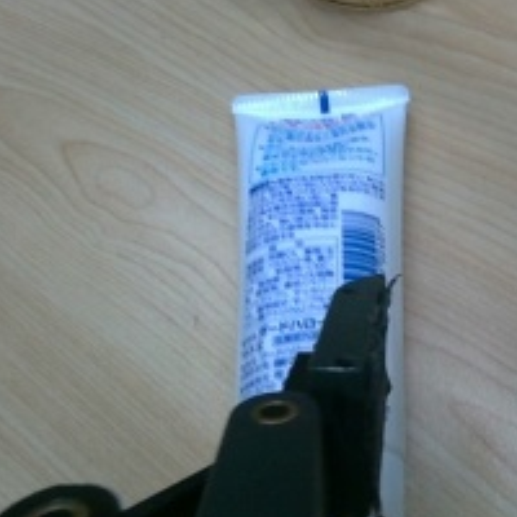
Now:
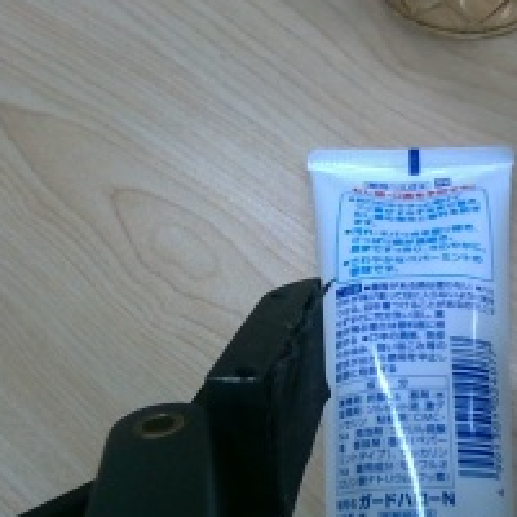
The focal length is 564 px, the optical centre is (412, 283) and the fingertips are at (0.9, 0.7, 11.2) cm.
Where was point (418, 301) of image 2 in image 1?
[316, 188]
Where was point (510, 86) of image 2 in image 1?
[409, 46]
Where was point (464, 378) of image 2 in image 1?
[352, 242]
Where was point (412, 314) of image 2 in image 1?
[310, 196]
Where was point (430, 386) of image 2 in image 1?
[321, 244]
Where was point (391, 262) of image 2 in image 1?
[296, 165]
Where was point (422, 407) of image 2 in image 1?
[314, 258]
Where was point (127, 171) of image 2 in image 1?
[77, 128]
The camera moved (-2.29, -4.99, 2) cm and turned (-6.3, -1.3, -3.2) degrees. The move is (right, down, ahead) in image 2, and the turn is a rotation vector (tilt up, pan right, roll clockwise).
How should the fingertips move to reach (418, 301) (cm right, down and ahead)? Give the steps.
Match in image 1: (316, 188)
Lens distortion: small
Corrected for the turn = (316, 188) rotated by (6.3, 1.3, 3.2) degrees = (334, 118)
Shift in y = 118 - 301 = -183 px
Pixels from centre = 118 - 283 = -165 px
Depth = (focal length · move down - pixels from centre · move ahead) / shift = (564 · (-4.99) - (-165) · 2) / (-183) = (-2814.36 - (-330)) / (-183) = -2484.36 / (-183) = 13.6 cm
Right of the camera = (x - centre x) · depth / focal length = (418 - 412) · 13.6 / 564 = 0.1 cm
Down from the camera = (y - centre y) · depth / focal length = (301 - 283) · 13.6 / 564 = 0.4 cm
Offset = (right, down, depth) - fingertips = (0.1, 0.4, 13.6) - (0.9, 0.7, 11.2) = (-0.8, -0.3, 2.4) cm
If I closed now, would that point be between the fingertips? no
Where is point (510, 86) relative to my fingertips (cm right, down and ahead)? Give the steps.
Match in image 1: (409, 46)
Lens distortion: small
Corrected for the turn = (409, 46) rotated by (6.3, 1.3, 3.2) degrees = (438, -30)
Shift in y = -30 - 86 = -116 px
Pixels from centre = -30 - 283 = -313 px
Depth = (focal length · move down - pixels from centre · move ahead) / shift = (564 · (-4.99) - (-313) · 2) / (-116) = (-2814.36 - (-626)) / (-116) = -2188.36 / (-116) = 18.9 cm
Right of the camera = (x - centre x) · depth / focal length = (510 - 412) · 18.9 / 564 = 3.3 cm
Down from the camera = (y - centre y) · depth / focal length = (86 - 283) · 18.9 / 564 = -6.6 cm
Offset = (right, down, depth) - fingertips = (3.3, -6.6, 18.9) - (0.9, 0.7, 11.2) = (2.4, -7.3, 7.7) cm
If I closed now, would that point be between the fingertips? no
